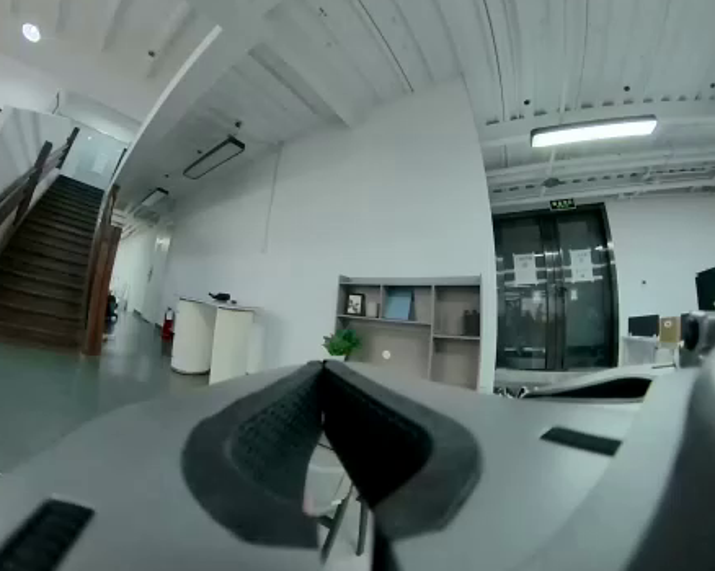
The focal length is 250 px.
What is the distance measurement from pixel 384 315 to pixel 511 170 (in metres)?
2.412

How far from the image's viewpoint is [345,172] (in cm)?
191.0

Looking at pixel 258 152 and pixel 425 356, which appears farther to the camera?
pixel 258 152

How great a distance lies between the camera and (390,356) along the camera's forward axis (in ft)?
5.176

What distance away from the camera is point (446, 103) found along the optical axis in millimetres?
1520

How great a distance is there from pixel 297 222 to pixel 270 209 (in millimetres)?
489

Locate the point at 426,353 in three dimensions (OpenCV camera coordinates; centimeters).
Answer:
(41.0, 40.3, 146.9)

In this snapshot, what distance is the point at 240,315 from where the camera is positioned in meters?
1.796

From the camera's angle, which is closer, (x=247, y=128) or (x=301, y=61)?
(x=301, y=61)

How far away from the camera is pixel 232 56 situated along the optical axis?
3.503 ft

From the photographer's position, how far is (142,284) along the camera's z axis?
447.4 cm

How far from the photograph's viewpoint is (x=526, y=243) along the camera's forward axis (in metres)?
3.466

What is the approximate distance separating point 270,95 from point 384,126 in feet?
3.565

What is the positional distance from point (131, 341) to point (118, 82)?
471.1 centimetres

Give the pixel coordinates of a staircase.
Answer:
(39,266)

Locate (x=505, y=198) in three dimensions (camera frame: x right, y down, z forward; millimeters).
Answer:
(2221, -1198, 3299)

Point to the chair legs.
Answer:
(359, 532)

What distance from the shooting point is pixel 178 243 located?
361.1cm
